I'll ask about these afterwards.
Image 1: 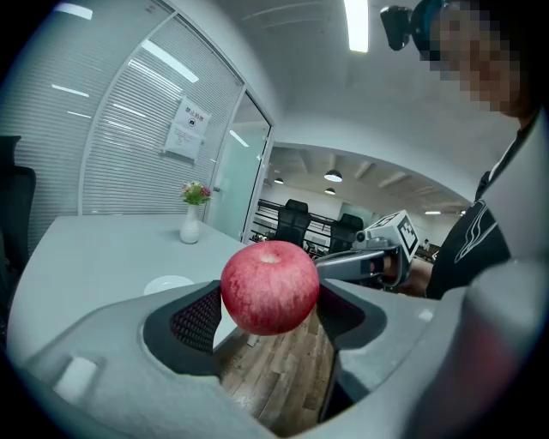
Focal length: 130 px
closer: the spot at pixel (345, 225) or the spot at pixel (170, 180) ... spot at pixel (170, 180)
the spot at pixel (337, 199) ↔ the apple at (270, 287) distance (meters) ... 5.24
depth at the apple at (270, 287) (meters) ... 0.06
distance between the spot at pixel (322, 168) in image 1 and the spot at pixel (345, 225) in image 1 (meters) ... 3.82
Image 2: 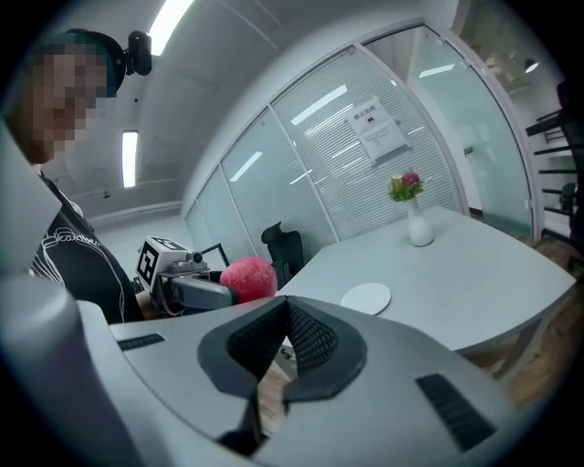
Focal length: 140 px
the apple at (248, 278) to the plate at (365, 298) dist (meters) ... 0.39
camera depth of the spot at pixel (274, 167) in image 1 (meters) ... 5.19
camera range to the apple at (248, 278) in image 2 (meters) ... 0.15
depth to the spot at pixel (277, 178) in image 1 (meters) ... 5.31
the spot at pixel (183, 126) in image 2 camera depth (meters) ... 1.94
